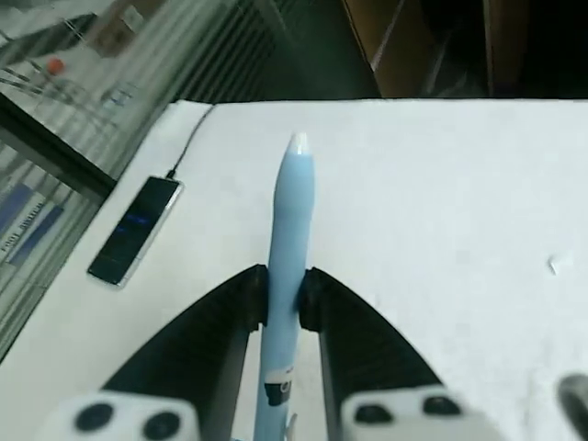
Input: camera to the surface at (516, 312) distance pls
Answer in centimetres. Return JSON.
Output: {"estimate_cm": 33.9}
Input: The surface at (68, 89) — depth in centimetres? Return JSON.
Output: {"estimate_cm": 67.4}
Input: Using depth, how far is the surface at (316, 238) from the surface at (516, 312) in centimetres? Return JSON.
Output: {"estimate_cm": 20.8}
